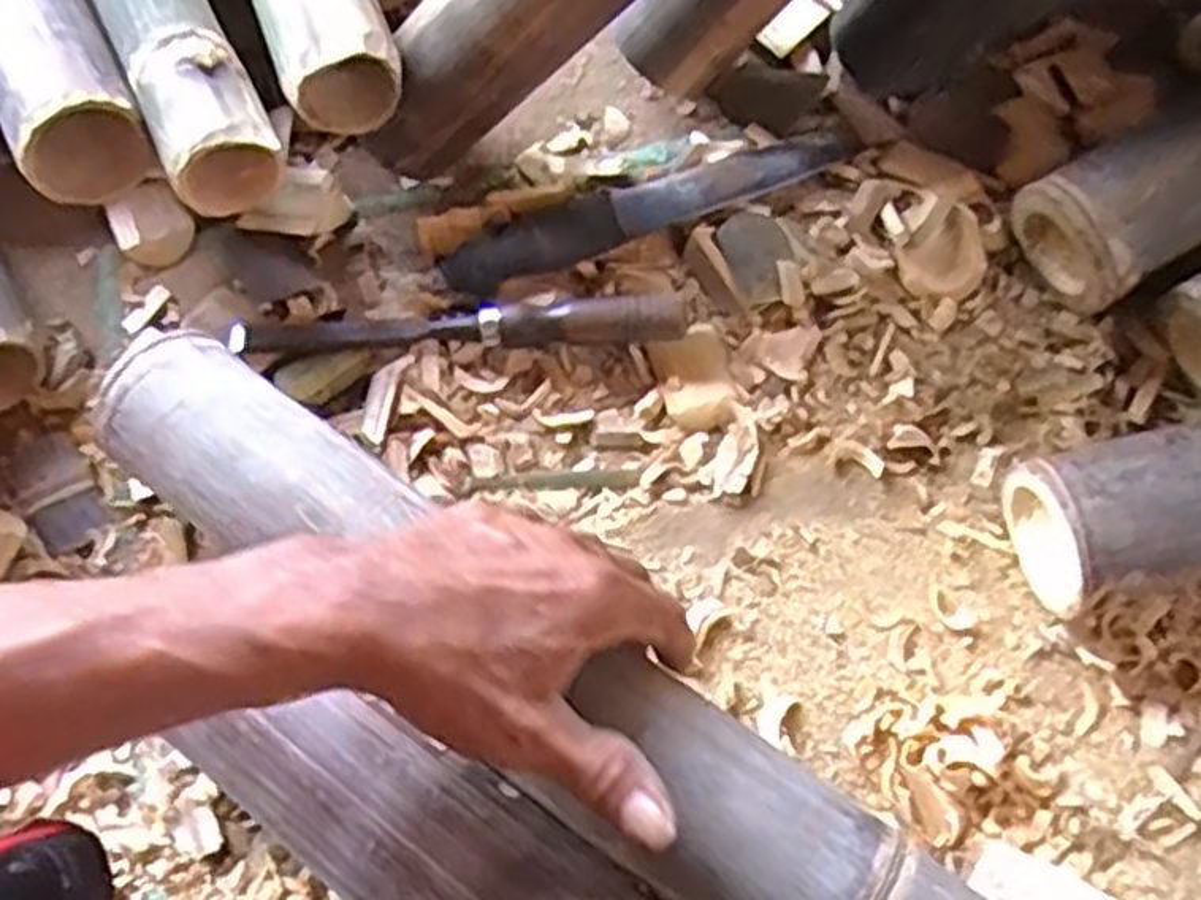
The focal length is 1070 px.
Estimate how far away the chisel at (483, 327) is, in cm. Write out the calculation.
Edge pixels: (226, 333), (690, 315)
True size ~ 24.8 cm
Size in pixels = sqrt((690 - 226)**2 + (333 - 315)**2) = 464 px
Depth = focal length * true size / size in pixels = 1070 * 24.8 / 464 = 57.2 cm
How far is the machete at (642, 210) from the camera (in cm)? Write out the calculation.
Edge pixels: (446, 285), (832, 141)
True size ~ 23.3 cm
Size in pixels = sqrt((832 - 446)**2 + (285 - 141)**2) = 412 px
Depth = focal length * true size / size in pixels = 1070 * 23.3 / 412 = 60.5 cm
